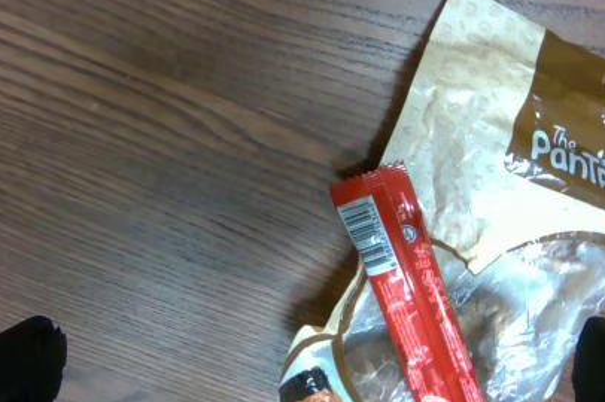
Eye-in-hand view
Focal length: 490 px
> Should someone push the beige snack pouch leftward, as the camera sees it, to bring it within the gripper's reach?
Yes.
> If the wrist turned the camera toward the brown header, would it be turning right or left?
Right.
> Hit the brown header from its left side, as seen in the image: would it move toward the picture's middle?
No.
